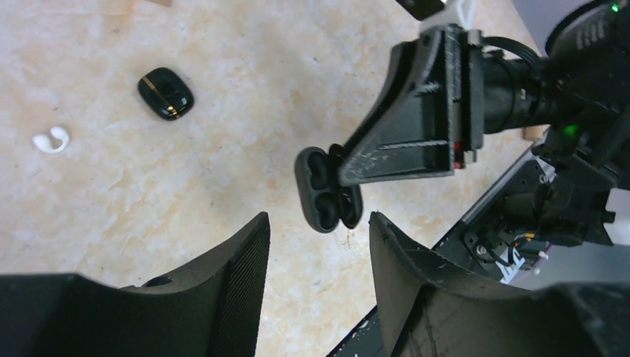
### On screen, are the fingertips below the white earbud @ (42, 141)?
yes

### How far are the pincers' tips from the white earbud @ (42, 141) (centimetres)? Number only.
30.5

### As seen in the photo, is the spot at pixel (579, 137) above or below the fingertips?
above

